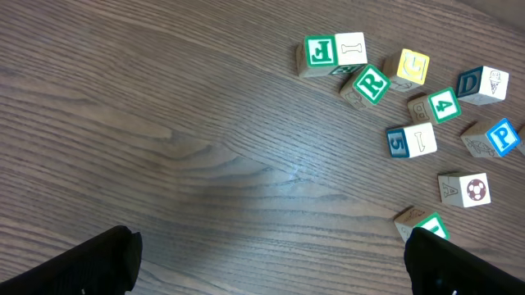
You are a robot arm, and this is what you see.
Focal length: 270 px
How far is the football-picture cube at x=475, y=189 displaced sideways from the gripper fingers? Report lengths in cm. Use a full sentence.
The side offset from the fingertips to the football-picture cube at x=475, y=189 works out to 21.0 centimetres right.
How far forward is the football-picture cube at x=475, y=189, measured from the fingertips along where the gripper points? Report lengths in cm. Use a full sentence.
The approach depth from the fingertips to the football-picture cube at x=475, y=189 is about 14.6 centimetres.
